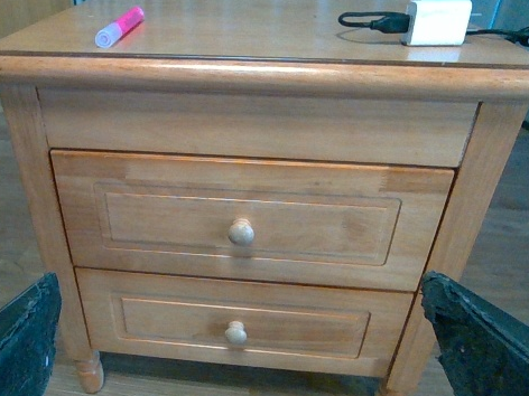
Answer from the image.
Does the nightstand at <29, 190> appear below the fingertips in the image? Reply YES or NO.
NO.
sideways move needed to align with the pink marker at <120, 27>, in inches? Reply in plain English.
The lateral move that lines the hand up with the pink marker at <120, 27> is 3.1in to the left.
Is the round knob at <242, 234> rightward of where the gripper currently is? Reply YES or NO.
YES
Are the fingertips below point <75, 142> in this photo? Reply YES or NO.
YES.
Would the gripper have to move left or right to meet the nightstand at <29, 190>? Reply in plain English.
To line up with the nightstand at <29, 190>, the gripper must shift left.
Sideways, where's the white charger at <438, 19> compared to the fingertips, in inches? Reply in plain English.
Seen from the wrist camera, the white charger at <438, 19> is offset from the fingertips by 7.4in to the right.
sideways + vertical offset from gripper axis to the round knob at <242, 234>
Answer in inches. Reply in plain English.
To center the round knob at <242, 234> on the tool axis, the gripper moves 1.3in to the right and 7.2in down.
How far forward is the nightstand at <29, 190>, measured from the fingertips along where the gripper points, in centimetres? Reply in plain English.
Looking down the gripper's axis, the fingertips are behind the nightstand at <29, 190> by 30.8cm.
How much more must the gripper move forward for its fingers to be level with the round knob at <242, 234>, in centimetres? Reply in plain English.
Projected onto the approach axis, the distance from the fingertips to the round knob at <242, 234> comes to 26.8cm.
